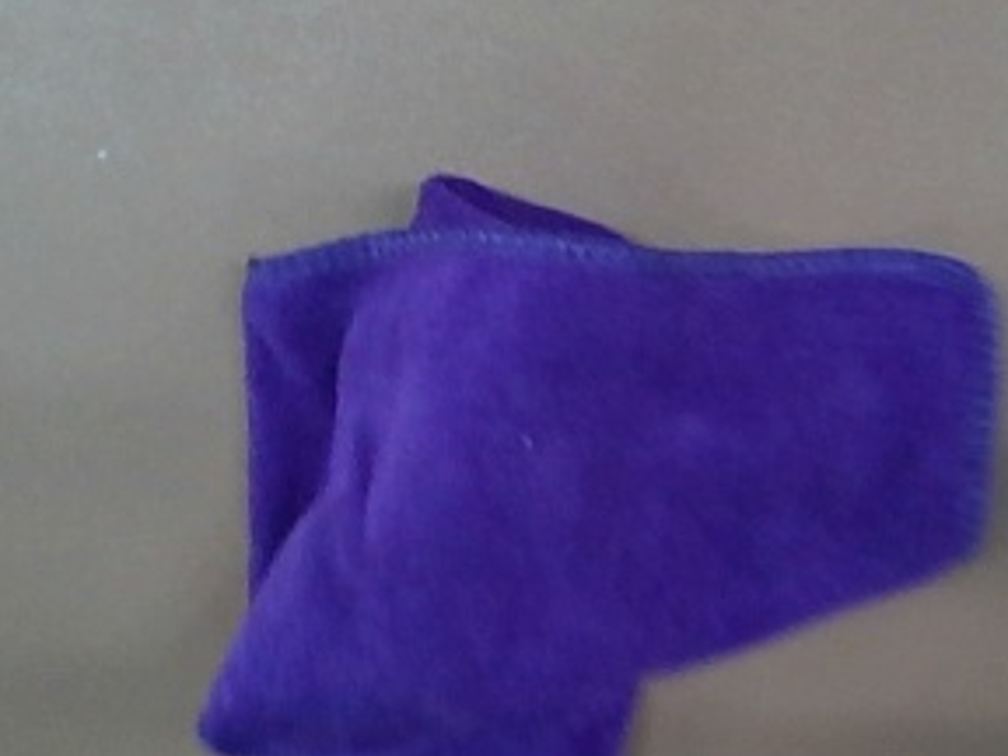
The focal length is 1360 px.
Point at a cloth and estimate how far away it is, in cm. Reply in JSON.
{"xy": [568, 463], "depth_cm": 28.0}
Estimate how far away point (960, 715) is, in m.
0.32
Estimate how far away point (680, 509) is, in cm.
29.4
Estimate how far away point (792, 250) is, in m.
0.30
